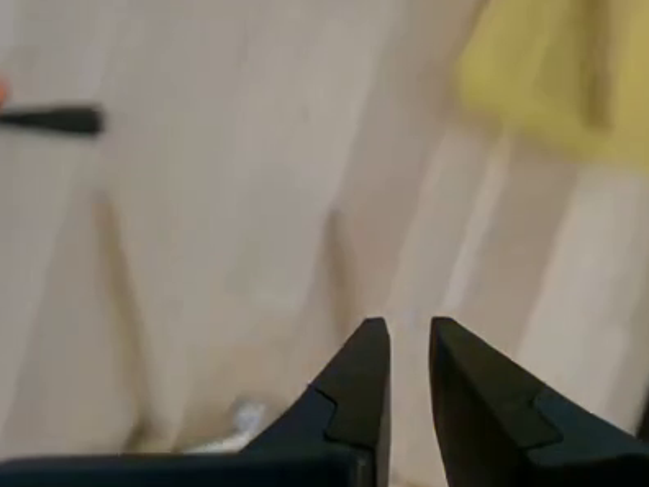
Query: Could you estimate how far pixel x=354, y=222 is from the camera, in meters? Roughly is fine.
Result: roughly 0.31 m
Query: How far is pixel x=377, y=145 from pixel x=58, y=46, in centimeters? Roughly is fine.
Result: roughly 18 cm
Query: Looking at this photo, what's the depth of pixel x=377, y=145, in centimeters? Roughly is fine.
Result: roughly 31 cm
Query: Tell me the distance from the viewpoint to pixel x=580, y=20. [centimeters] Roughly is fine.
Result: roughly 32 cm
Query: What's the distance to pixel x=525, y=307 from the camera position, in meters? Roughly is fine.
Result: roughly 0.33 m
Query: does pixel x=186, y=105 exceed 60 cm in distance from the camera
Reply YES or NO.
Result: NO
